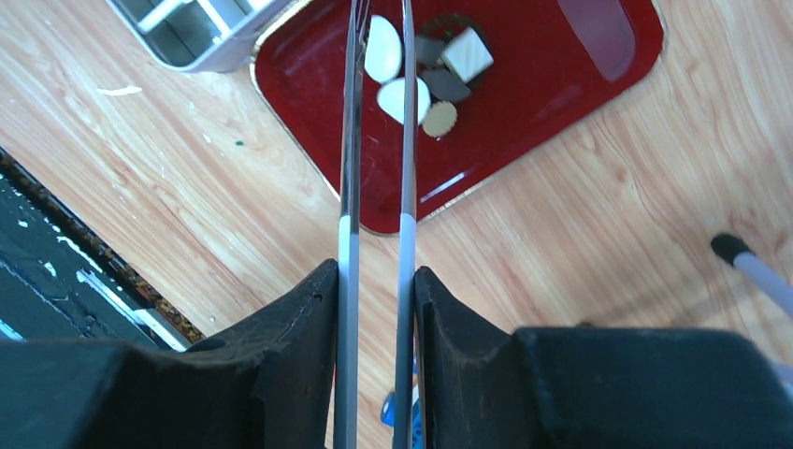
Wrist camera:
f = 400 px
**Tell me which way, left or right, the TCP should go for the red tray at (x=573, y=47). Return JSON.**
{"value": "right"}

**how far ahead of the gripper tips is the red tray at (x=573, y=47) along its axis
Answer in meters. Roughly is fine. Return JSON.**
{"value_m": 0.18}

